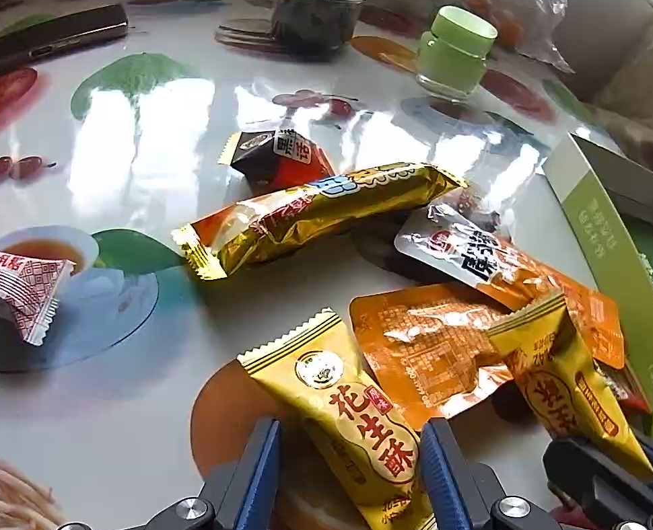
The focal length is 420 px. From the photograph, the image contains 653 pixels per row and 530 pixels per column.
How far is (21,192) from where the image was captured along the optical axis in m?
0.159

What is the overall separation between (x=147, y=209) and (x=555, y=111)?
0.387 metres

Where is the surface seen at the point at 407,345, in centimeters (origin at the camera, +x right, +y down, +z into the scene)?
(2.9, 2.8, 14.4)

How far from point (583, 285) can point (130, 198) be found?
23.9 centimetres

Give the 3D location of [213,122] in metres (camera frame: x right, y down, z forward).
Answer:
(-0.061, -0.079, 0.212)

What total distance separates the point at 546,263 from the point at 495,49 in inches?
14.21

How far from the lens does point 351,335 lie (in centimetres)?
14.6

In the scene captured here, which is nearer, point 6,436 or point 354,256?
point 6,436

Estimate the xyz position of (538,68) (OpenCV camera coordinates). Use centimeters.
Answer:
(26.3, -26.3, 43.9)

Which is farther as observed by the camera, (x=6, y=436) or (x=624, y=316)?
(x=624, y=316)

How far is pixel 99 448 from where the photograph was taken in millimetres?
107

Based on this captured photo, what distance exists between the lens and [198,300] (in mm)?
146

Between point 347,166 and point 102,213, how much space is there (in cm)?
12.1

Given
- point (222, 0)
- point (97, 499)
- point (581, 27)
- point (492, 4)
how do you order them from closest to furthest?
point (97, 499), point (222, 0), point (492, 4), point (581, 27)

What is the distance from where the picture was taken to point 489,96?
327 mm

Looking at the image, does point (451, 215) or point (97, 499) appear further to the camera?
point (451, 215)

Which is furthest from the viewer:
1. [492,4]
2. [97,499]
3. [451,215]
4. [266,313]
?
[492,4]

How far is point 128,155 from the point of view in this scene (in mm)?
185

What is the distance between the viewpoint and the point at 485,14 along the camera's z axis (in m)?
0.408

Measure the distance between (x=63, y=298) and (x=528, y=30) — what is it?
20.02 inches

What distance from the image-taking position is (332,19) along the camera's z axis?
0.279 metres

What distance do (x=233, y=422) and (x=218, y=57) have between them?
0.246 meters

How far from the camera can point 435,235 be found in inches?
7.28
